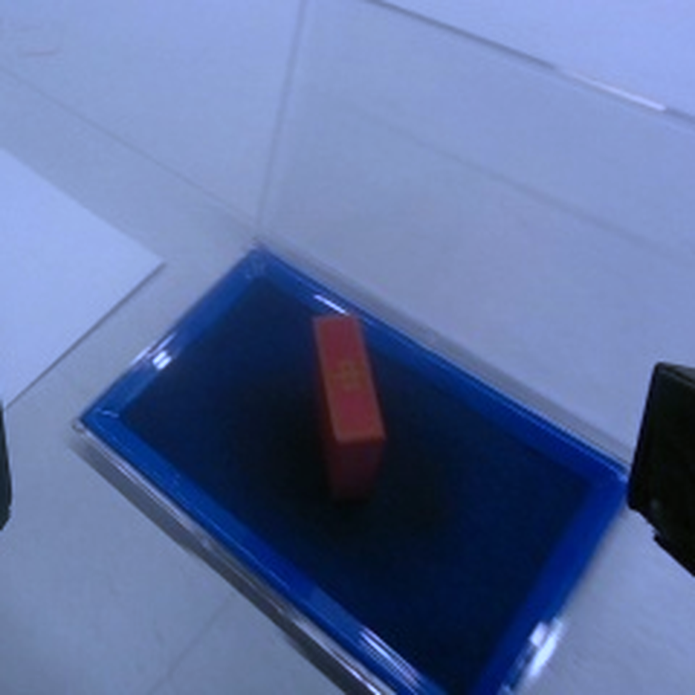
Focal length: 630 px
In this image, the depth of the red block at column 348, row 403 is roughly 5.3 inches.
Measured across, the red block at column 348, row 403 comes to 0.5 inches.
